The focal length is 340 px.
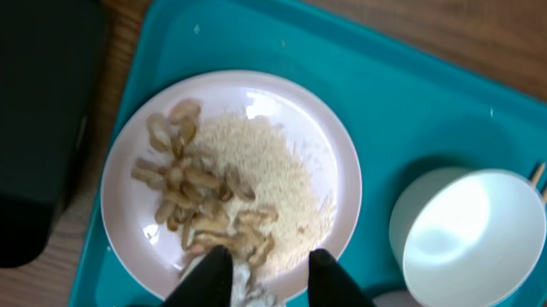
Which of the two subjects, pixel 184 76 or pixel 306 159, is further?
pixel 306 159

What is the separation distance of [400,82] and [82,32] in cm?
23.0

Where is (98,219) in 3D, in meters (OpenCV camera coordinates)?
(-0.124, 0.047, 0.238)

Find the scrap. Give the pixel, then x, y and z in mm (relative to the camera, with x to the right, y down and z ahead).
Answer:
(250, 306), at (-17, 114, 254)

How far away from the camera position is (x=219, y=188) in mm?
237

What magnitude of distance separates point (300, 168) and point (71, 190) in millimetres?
169

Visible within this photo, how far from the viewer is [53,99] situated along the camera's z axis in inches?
8.79

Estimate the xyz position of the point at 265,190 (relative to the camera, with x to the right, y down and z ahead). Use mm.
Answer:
(-6, 27, 248)

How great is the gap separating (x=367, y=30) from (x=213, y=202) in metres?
0.163

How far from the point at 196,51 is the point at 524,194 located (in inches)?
10.52

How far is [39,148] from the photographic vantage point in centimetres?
23.1

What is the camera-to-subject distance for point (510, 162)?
0.298 m

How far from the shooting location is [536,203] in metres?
0.258

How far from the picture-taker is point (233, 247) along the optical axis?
0.857 ft

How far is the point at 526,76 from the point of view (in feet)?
0.921

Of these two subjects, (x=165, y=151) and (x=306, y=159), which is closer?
(x=165, y=151)

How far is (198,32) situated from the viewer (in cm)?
22.9
